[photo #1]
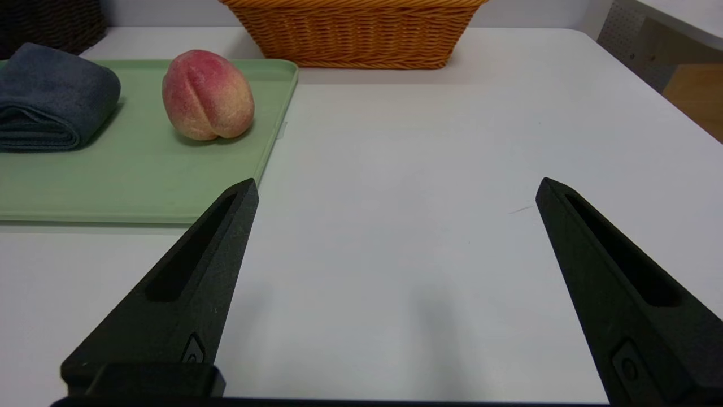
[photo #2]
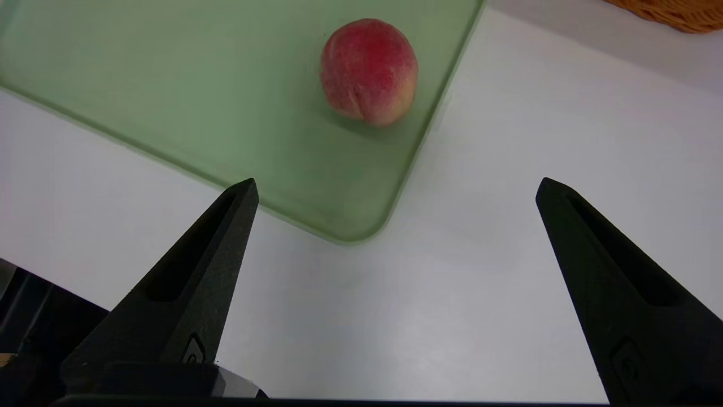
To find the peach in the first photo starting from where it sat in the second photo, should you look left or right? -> Left
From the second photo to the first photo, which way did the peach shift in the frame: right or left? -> Left
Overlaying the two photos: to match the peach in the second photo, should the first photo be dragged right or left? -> Right
